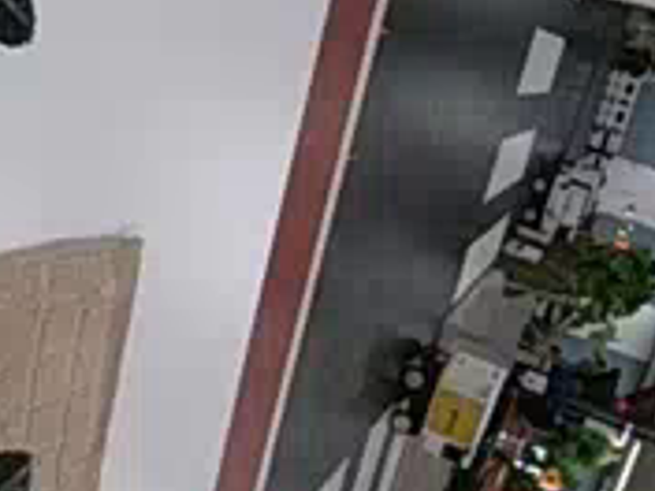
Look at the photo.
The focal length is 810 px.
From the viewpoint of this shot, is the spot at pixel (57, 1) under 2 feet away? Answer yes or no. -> yes
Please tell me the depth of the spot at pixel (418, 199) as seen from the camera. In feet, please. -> about 15.3 feet
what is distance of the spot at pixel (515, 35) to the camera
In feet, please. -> about 18.6 feet
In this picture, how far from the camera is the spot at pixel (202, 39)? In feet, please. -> about 1.5 feet
